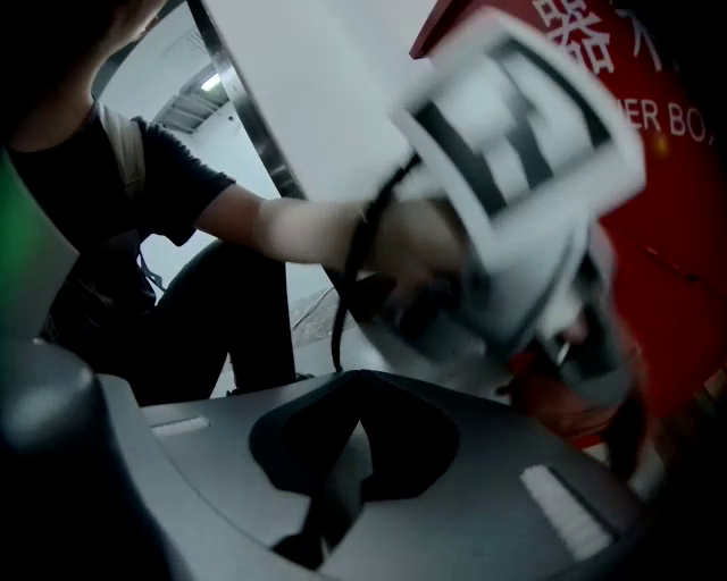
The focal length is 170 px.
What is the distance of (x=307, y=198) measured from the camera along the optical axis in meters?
0.43

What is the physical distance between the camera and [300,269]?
957 mm

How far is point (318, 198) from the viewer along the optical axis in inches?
17.10

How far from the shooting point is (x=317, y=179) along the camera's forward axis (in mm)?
409

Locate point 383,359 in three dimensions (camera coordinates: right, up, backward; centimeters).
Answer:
(6.2, -21.2, -47.4)

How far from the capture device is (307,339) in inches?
27.06

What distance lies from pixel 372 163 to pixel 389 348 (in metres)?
0.53

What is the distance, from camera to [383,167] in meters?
0.41

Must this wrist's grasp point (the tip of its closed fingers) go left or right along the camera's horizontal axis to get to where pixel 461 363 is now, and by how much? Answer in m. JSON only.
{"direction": "right", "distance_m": 0.252}

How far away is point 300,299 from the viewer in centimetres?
103.3

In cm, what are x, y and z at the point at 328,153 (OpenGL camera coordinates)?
(-8.7, 34.7, -37.8)

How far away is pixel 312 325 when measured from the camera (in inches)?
29.72

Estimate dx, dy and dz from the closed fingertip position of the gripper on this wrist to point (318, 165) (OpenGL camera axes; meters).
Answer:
(-0.108, 0.374, -0.284)

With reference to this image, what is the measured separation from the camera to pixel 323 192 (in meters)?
0.43

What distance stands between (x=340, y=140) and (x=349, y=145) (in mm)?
28

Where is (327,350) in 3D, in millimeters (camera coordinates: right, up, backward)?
(-125, -231, -594)

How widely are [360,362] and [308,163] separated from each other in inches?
23.01

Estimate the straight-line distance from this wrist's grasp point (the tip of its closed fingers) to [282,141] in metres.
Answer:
0.53

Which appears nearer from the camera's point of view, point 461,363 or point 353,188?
point 461,363

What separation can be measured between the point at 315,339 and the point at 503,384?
2.078ft

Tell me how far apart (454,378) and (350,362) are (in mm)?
304

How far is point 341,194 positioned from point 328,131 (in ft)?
0.57
